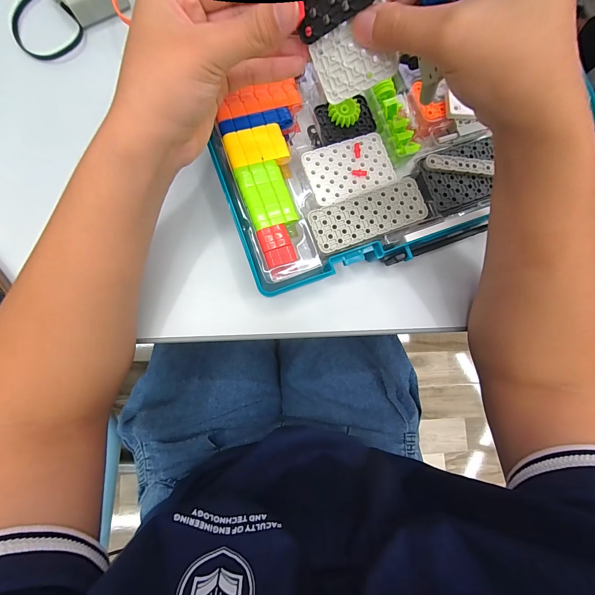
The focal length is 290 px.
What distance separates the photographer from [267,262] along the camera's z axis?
0.761 ft

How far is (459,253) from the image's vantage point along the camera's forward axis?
28.7 cm

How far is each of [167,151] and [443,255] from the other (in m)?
0.258

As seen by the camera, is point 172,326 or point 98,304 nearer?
point 98,304

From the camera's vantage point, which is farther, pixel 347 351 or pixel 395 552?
pixel 347 351

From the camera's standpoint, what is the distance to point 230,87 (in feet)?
0.677

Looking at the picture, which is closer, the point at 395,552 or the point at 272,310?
the point at 395,552

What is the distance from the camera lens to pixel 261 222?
23.4cm

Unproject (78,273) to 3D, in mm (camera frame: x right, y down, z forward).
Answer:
(-143, -16, 187)

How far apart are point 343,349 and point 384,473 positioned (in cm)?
15.4

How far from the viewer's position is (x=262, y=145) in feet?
0.778

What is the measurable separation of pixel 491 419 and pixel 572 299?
0.425 ft

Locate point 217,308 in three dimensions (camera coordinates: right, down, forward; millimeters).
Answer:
(-74, 10, 263)

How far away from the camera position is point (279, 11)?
6.00 inches

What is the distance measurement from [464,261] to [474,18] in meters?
0.197

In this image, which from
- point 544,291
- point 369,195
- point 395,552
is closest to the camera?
point 395,552

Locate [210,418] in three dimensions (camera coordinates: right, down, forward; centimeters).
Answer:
(-11.2, 15.4, 36.6)

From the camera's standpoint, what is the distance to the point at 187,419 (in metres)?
0.362

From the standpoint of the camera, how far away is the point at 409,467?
0.292 m

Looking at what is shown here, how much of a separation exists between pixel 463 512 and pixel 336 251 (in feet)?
0.679

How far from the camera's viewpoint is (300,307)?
0.271 m

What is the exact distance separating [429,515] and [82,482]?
0.241m

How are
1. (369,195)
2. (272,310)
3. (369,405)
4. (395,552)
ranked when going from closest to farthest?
1. (395,552)
2. (369,195)
3. (272,310)
4. (369,405)
